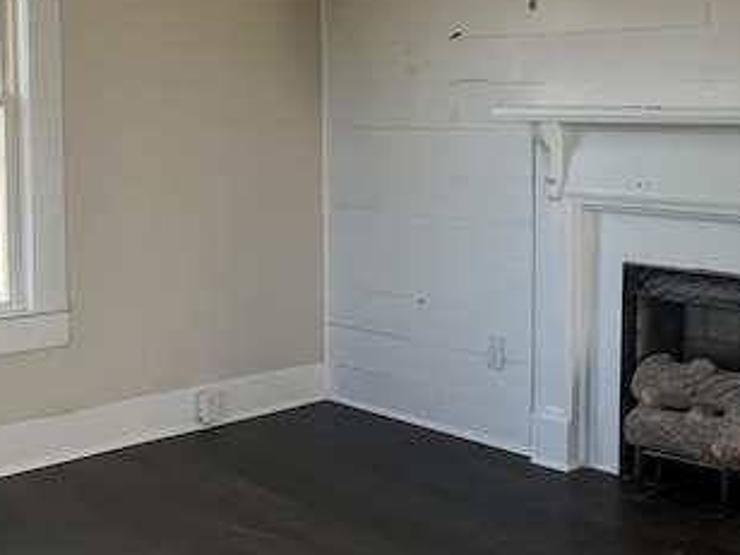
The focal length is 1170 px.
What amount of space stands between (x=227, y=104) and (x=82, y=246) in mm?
872

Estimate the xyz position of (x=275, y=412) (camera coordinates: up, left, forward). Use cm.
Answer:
(-58, 41, 514)

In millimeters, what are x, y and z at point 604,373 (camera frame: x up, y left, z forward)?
(-345, -850, 4282)

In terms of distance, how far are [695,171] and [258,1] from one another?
6.80 feet

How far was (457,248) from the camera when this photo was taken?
4729mm

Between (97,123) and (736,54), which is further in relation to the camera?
(97,123)

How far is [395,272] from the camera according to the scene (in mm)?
5012

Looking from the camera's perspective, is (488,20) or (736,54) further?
(488,20)

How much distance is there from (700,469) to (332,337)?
1.82m

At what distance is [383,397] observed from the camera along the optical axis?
5.12 metres

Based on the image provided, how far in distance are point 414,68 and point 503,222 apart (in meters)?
0.78

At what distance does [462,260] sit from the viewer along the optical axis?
4.72 m

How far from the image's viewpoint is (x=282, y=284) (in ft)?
17.0

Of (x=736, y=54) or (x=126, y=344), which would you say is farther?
(x=126, y=344)

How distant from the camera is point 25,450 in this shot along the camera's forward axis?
445cm

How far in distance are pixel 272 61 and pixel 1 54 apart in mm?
1199

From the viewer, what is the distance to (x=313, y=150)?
17.2 feet

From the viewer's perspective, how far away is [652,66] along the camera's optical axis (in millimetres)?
3977

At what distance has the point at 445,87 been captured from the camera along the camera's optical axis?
4.69 metres

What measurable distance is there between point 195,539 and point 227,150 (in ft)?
5.91

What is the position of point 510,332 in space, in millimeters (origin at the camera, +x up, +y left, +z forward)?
(-211, -545, 4562)
